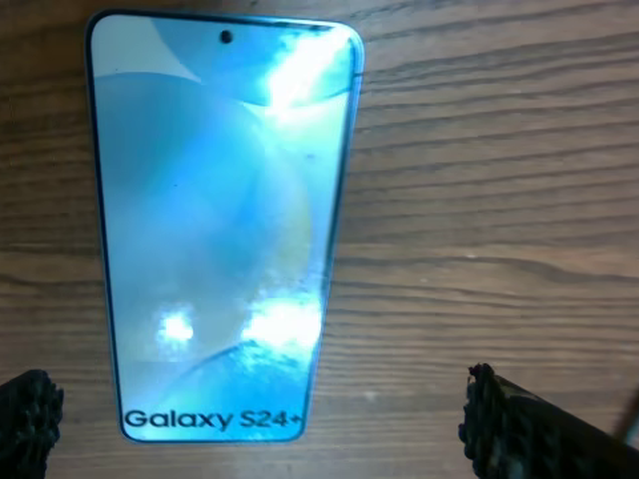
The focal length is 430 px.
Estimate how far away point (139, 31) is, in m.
0.113
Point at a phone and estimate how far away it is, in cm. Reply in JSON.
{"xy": [225, 92], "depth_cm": 12.1}
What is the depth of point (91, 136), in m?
0.132
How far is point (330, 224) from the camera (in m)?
0.140
